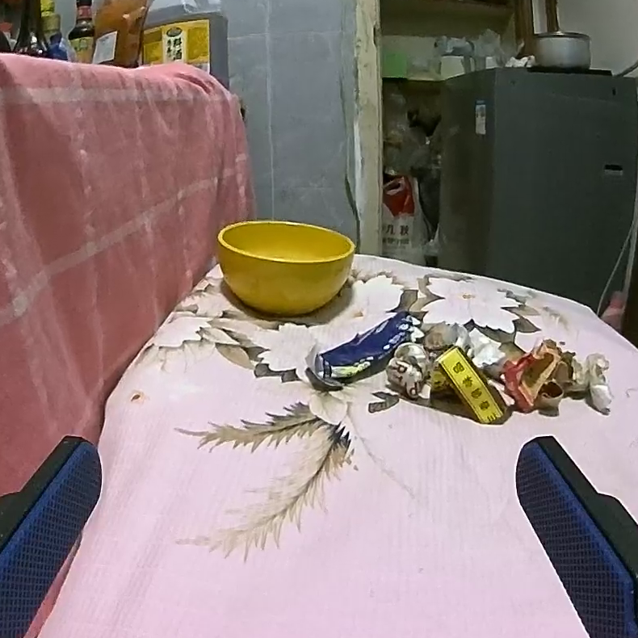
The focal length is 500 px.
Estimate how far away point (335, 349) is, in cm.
40.7
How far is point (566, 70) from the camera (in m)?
1.129
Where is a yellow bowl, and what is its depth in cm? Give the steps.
Position in the image: (285, 267)
Endpoints: (219, 263), (350, 275)
Apparent span = √((350 − 219)² + (275 − 263)²) = 132 px
Actual span ≈ 12.5 cm
Depth = focal length × actual span ÷ apparent span = 500 × 12.5 ÷ 132 = 47.3 cm
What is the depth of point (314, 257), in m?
0.546
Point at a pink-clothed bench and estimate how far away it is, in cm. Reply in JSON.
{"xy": [342, 604], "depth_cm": 18.8}
